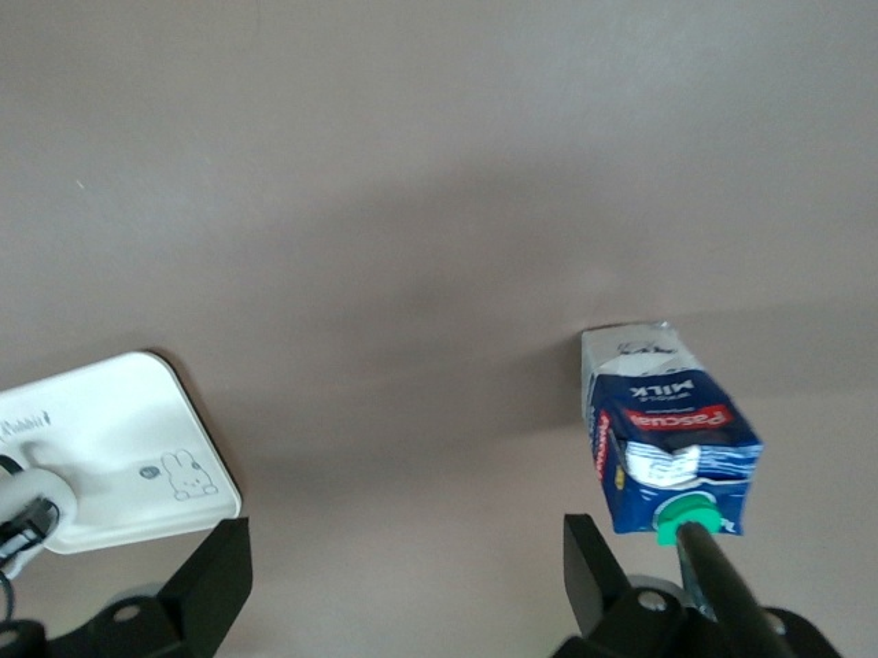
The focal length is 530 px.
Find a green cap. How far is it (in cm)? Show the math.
Position in the image: (696, 507)
Endpoints: (656, 527), (716, 509)
Apparent size = sqrt((716 - 656)^2 + (527 - 509)^2) = 63 px
True size ≈ 3.1 cm
Distance from the camera = focal length * true size / apparent size = 530 * 3.1 / 63 = 26.1 cm
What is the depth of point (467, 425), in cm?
51.1
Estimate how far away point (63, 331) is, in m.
0.546
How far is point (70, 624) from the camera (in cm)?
73.5
